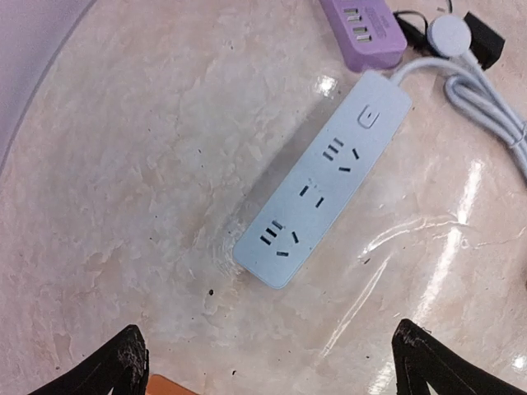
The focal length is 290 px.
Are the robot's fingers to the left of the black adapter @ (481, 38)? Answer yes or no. yes
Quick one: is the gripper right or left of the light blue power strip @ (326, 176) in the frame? left
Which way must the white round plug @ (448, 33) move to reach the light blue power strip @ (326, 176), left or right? left
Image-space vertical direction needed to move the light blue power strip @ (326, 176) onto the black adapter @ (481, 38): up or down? up
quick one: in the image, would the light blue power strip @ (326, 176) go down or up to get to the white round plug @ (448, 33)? up
